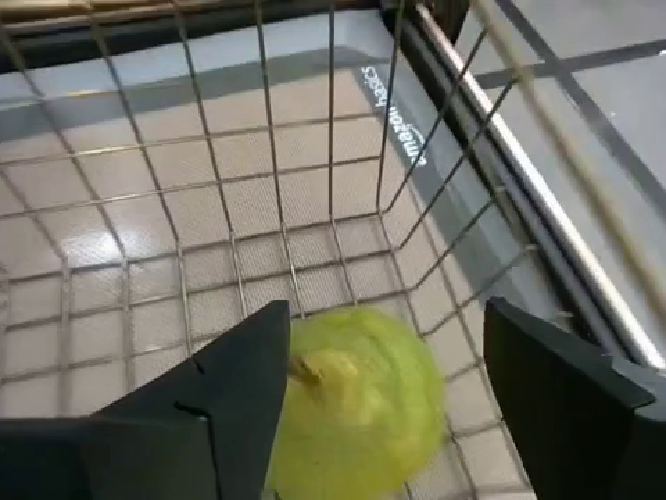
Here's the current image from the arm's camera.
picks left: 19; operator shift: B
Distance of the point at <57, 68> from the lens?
about 28.9 cm

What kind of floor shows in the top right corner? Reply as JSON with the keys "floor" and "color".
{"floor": "tile", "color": "light grey"}

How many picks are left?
There are 19 picks left.

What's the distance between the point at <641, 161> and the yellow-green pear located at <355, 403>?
about 160.5 cm

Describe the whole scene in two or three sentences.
A black gripper reaches toward a rounded yellow-green fruit in a basket of thin metal wire. Behind the wires is a beige, fine-textured surface with a grey border that carries white lettering.

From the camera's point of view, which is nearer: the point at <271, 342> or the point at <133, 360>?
the point at <271, 342>

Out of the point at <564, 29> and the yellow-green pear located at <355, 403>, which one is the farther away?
the point at <564, 29>

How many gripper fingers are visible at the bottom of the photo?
There are two gripper fingers visible.

